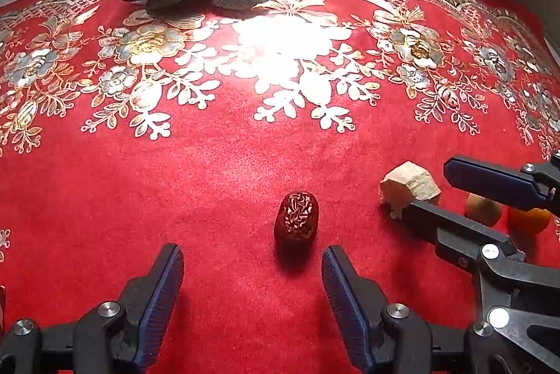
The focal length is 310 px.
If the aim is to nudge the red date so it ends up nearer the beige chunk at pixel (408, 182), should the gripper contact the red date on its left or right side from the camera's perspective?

left

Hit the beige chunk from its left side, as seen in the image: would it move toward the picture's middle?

no

